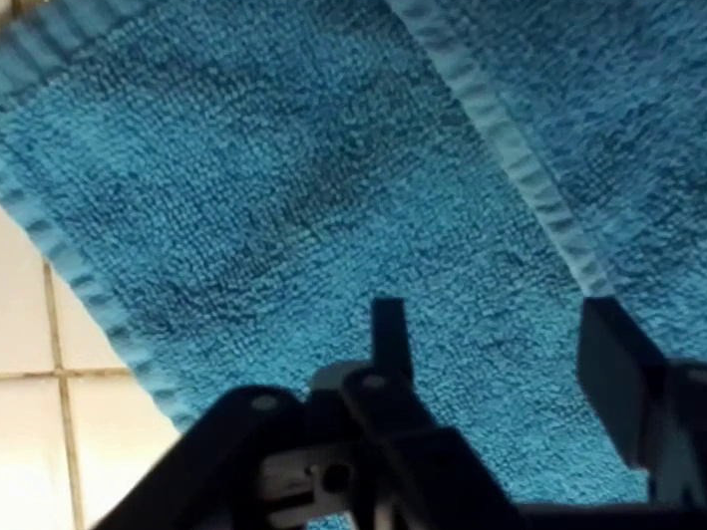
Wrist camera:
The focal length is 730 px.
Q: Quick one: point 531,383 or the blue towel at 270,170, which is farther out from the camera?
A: point 531,383
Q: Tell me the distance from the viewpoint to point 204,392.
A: 0.207m
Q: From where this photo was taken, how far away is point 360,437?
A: 0.113m
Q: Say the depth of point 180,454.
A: 0.106m
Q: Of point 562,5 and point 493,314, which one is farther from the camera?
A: point 493,314
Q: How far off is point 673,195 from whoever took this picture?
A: 0.200m
